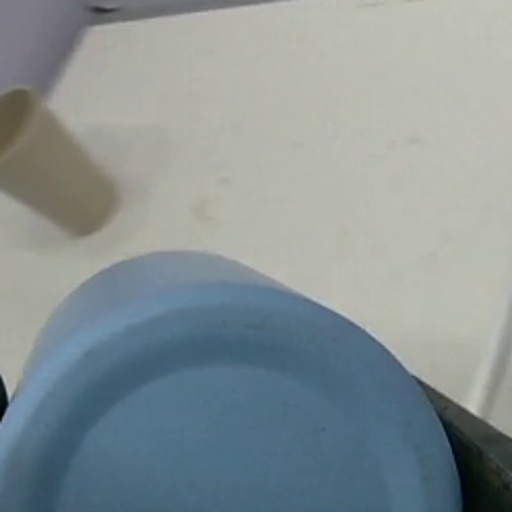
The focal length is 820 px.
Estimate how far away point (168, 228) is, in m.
0.688
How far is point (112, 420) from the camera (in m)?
0.099
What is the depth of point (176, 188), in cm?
70.9
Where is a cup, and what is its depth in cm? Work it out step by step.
Location: (19, 147)
Opposite edges: (18, 200), (68, 132)
Size in pixels = √((68 − 18)² + (200 − 132)²) = 84 px
True size ≈ 7.4 cm
Depth = focal length × true size / size in pixels = 820 × 7.4 / 84 = 72.2 cm
